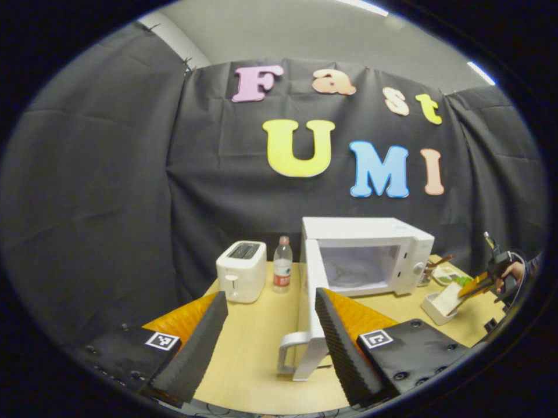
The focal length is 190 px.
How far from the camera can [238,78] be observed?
802mm

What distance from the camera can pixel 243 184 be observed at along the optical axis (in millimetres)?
833

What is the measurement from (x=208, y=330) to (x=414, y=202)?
114.3 cm

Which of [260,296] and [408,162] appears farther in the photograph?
[408,162]

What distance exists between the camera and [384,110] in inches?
31.55

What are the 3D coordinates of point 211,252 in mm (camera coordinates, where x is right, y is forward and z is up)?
(-347, 896, -259)

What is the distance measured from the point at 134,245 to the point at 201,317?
2.543ft

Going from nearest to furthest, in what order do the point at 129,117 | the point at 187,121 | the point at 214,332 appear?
the point at 214,332 → the point at 129,117 → the point at 187,121

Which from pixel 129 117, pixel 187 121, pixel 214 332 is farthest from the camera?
pixel 187 121

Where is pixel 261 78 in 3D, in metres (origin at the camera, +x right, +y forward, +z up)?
(-0.090, 0.809, 0.853)

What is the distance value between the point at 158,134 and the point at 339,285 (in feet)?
3.586

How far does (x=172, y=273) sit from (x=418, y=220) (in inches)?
56.74

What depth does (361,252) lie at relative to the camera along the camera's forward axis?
27.78 inches

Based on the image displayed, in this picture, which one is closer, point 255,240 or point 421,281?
point 421,281

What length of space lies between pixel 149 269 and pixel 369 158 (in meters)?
1.247

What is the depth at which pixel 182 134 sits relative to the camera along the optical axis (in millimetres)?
792

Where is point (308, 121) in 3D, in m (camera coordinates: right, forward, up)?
(0.150, 0.827, 0.495)

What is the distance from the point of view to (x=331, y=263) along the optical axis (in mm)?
706

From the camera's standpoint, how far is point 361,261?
2.304 ft

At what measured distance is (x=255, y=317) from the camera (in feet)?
1.528

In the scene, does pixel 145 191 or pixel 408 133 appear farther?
pixel 408 133

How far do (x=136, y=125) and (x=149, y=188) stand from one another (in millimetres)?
343

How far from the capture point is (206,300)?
0.391ft
